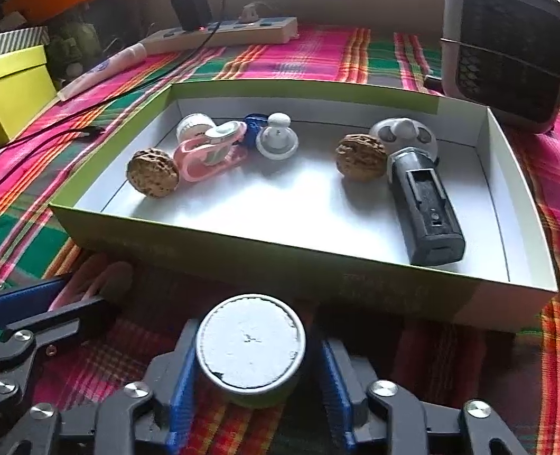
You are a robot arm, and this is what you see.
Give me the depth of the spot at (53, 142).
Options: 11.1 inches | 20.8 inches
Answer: 11.1 inches
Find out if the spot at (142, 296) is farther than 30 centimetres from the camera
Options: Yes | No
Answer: No
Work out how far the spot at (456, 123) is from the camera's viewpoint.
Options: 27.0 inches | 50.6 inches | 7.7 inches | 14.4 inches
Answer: 7.7 inches
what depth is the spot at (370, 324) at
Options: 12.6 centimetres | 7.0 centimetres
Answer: 12.6 centimetres
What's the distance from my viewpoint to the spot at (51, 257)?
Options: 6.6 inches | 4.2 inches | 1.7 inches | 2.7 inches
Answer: 6.6 inches
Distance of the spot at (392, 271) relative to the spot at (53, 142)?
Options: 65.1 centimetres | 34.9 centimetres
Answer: 34.9 centimetres
